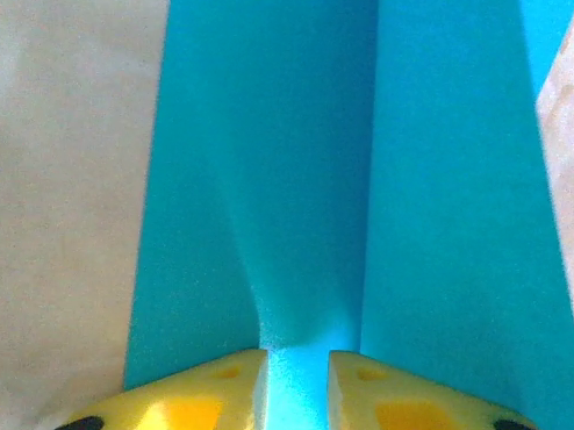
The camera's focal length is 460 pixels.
- Can you tell if the spot at pixel 522,259 is more than 110 mm away from the camera?
- No.
- Which one is farther, camera-wise: the spot at pixel 238,43 or the spot at pixel 385,222? Answer in a sentence.
- Depth comparison of the spot at pixel 238,43 and the spot at pixel 385,222: the farther is the spot at pixel 385,222.
- Which one's nearer, the spot at pixel 381,177 or the spot at pixel 157,205? Answer in a sentence.
- Of the spot at pixel 381,177 and the spot at pixel 157,205, nearest the camera position is the spot at pixel 157,205.
- Give an estimate of the distance between the spot at pixel 514,229 and the spot at pixel 385,222. No need to be exact. Answer in a sentence.
- Taking depth into account, the spot at pixel 514,229 and the spot at pixel 385,222 are 25 mm apart.
- depth of the spot at pixel 514,229
No need to be exact. Answer in a sentence.
- The z-distance from the camera to the spot at pixel 514,229 is 67 mm.
- what depth is the spot at pixel 41,227 at
No need to be exact. Answer in a sentence.
- The estimated depth of the spot at pixel 41,227 from the camera is 56 mm.
